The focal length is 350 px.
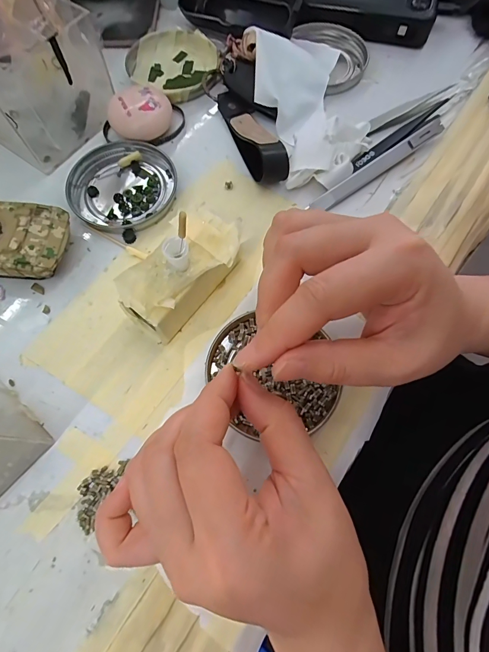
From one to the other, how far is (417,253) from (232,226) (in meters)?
0.115

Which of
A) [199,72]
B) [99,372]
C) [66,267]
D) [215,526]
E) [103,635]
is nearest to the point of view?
[215,526]

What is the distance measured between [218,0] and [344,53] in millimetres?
133

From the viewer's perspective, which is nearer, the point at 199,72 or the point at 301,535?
the point at 301,535

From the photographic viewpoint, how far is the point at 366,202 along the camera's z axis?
10.39 inches

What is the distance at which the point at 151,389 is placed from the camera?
21.6 centimetres

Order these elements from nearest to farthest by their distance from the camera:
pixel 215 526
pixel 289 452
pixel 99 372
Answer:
pixel 215 526, pixel 289 452, pixel 99 372

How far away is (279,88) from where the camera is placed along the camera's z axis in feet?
0.906

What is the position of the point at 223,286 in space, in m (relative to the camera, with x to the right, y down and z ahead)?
(-0.014, -0.027, 0.240)

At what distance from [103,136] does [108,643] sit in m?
0.327

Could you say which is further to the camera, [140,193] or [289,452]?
[140,193]

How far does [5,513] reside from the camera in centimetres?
19.3

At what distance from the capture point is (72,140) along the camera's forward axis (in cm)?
28.2

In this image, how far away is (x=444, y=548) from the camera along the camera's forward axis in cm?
23.4

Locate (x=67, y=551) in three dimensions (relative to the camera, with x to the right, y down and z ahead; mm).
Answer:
(-94, 120, 187)

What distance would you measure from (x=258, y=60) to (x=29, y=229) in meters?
0.218

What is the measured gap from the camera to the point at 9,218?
23.2cm

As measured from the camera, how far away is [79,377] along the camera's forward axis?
0.717 ft

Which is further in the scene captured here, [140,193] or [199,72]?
[199,72]

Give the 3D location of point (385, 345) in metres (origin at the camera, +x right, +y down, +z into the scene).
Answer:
(0.062, 0.009, 0.154)

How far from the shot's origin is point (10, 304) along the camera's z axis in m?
0.238
